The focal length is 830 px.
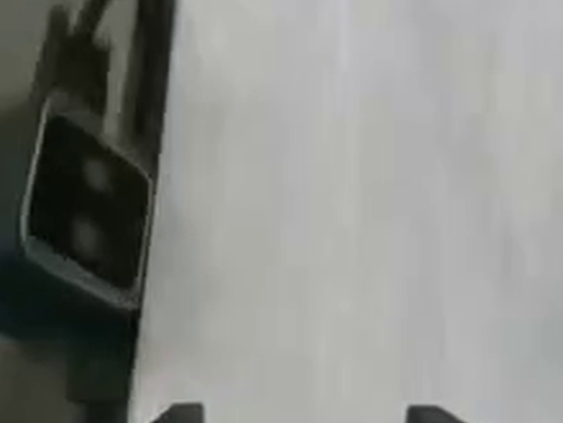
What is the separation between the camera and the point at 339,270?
208mm

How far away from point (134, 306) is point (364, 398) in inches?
2.69

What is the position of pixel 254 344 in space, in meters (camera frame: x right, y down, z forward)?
(-0.007, 0.034, 0.208)

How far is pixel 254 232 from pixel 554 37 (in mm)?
90

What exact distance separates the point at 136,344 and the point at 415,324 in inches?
3.05

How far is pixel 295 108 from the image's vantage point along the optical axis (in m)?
0.237

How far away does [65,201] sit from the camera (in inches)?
8.07

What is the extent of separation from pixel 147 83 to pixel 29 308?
87mm

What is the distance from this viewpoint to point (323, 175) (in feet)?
0.731

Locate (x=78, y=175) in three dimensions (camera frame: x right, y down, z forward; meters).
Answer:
(-0.052, -0.009, 0.210)

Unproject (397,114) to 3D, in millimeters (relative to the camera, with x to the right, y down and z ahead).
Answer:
(30, -25, 223)

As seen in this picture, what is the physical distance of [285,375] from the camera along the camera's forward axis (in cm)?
20.1

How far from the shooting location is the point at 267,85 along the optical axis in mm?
245

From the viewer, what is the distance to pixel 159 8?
27.9cm

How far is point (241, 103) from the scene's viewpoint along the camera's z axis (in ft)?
0.806

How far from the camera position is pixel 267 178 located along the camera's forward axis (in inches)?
9.04

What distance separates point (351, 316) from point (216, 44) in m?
0.104
